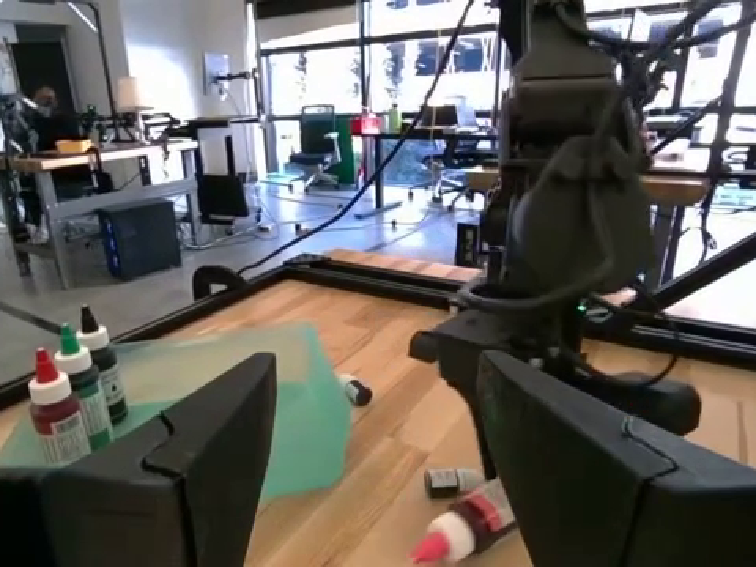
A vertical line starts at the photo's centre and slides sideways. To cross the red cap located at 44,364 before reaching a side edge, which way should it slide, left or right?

Left

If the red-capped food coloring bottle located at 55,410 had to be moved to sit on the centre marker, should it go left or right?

Right

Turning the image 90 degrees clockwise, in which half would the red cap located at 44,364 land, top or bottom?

Top

